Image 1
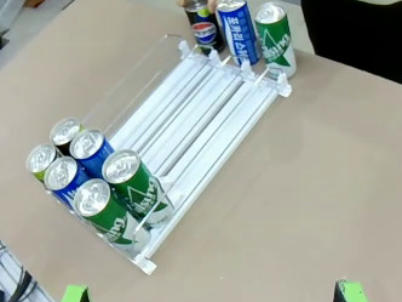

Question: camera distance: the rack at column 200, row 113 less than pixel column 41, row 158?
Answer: No.

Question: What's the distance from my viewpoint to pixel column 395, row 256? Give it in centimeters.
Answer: The camera is 51.9 centimeters from pixel column 395, row 256.

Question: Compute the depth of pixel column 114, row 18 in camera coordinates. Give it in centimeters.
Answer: Approximately 101.8 centimeters.

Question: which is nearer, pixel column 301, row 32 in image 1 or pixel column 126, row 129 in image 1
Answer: Should be pixel column 126, row 129 in image 1.

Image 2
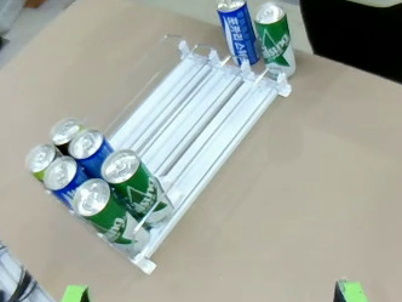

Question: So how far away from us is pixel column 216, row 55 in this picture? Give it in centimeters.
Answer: Somewhere near 79.0 centimeters.

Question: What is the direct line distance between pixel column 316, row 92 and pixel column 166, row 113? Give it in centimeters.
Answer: They're about 26.1 centimeters apart.

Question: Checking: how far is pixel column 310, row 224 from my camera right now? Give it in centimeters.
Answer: 58.2 centimeters.

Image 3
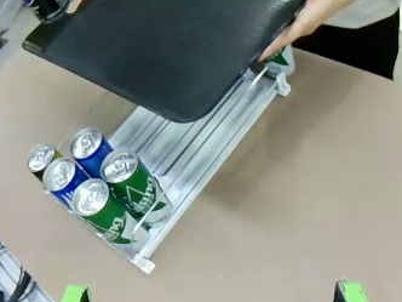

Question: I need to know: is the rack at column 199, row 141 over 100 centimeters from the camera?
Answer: No.

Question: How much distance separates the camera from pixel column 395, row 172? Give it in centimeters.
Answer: I'd estimate 58.3 centimeters.

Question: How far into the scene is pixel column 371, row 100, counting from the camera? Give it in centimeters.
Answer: I'd estimate 66.5 centimeters.

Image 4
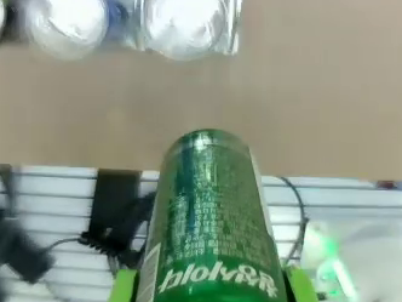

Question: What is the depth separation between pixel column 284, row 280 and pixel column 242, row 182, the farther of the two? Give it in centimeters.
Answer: Pixel column 242, row 182 is farther by 3.9 centimeters.

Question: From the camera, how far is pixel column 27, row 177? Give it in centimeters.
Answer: About 59.2 centimeters from the camera.

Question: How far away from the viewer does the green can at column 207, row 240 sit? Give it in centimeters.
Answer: That's 12.9 centimeters.

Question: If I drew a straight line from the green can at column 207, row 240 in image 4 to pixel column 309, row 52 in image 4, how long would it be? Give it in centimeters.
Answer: roughly 32.0 centimeters

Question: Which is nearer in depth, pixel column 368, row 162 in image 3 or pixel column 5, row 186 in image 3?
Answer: Pixel column 368, row 162 in image 3 sits closer.

